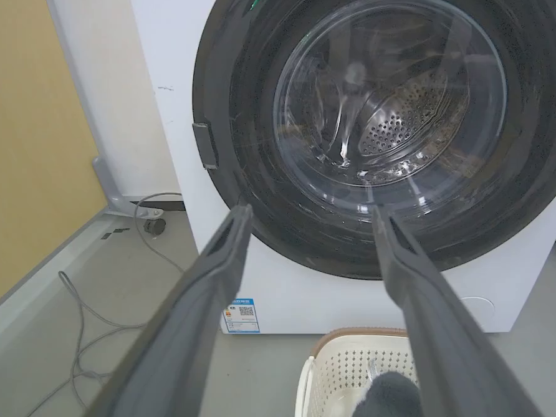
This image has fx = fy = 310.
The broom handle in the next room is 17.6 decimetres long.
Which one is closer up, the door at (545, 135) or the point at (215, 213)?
door at (545, 135)
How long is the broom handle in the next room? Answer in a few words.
17.6 decimetres
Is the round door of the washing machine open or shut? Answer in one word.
Shut
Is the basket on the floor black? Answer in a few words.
No, it's cream-white.
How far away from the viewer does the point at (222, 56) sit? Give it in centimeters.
34.2
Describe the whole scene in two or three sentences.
A white front-loading washing machine with a large dark-rimmed round door stands on a grey floor. A light-coloured basket with a dark, soft-looking item in it sits in front, and a grey cable lies on the floor to the left near a yellowish panel. Two grey gripper fingers reach into the view from the bottom.
